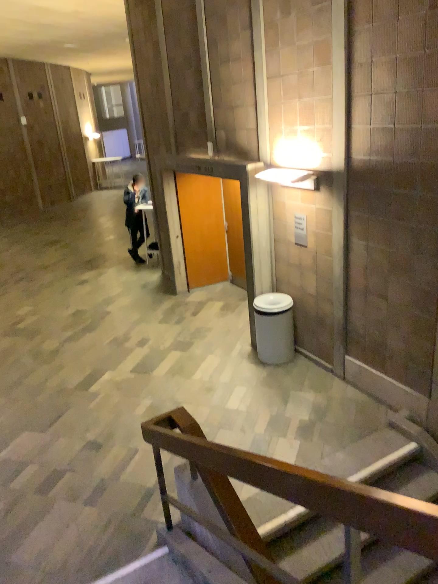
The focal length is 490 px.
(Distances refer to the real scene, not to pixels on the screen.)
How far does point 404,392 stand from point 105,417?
9.56 feet

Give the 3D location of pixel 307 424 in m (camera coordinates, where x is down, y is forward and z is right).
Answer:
(1.31, 4.59, 0.85)

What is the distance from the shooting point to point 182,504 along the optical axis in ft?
10.7

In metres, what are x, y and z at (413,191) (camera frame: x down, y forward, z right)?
(-0.75, 3.86, 1.55)

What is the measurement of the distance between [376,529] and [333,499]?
0.15 meters

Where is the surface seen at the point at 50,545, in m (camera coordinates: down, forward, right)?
(1.89, 3.53, -1.22)

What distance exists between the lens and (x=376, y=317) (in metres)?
4.58

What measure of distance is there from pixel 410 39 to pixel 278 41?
1513 mm

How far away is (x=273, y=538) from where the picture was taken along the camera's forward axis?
326cm

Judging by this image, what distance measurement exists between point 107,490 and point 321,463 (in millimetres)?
1805

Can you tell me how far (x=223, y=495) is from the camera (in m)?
2.61

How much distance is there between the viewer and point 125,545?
3.44 m

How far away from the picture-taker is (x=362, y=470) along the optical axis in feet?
13.1

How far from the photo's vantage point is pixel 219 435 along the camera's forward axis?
4.51 metres

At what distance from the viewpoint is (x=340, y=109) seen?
4273 mm

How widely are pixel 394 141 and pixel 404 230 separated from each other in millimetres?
725

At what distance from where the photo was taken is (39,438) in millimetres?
4723

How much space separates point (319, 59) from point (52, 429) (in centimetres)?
435
